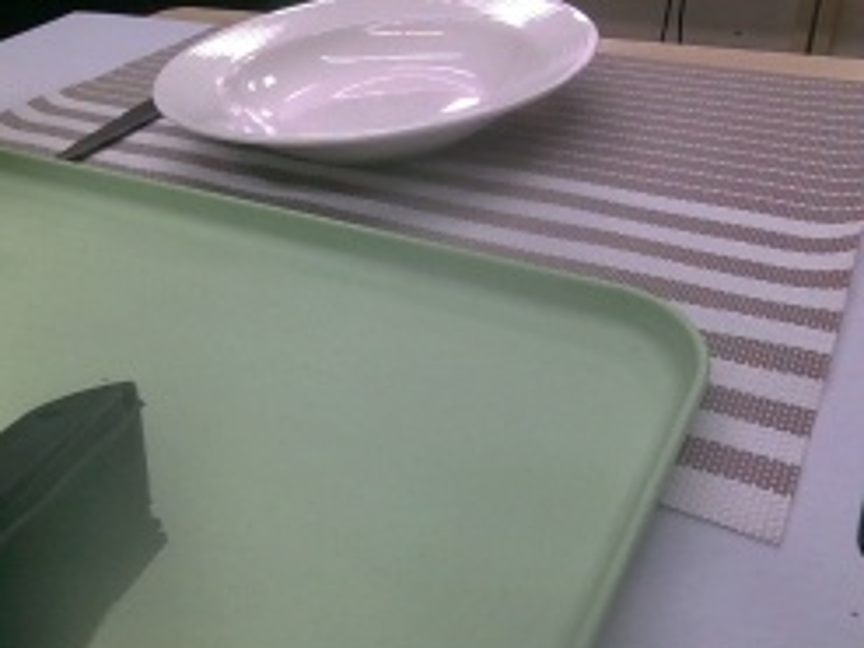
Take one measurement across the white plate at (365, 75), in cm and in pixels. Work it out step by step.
Real size ≈ 19.7 cm
Edges: (155, 99), (593, 51)
Size in the image = √((593 - 155)² + (99 - 51)²) = 441 px
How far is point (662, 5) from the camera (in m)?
1.341
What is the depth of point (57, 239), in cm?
30.5
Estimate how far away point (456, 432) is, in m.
0.205
